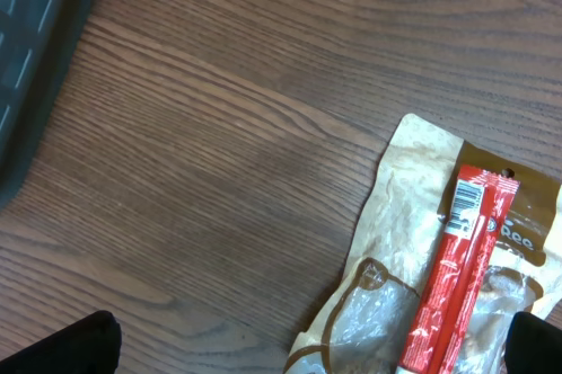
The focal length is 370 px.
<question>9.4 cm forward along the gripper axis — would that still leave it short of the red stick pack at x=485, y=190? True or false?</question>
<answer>True</answer>
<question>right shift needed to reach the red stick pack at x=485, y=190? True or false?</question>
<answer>True</answer>
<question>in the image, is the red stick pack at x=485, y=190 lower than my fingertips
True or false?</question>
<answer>False</answer>
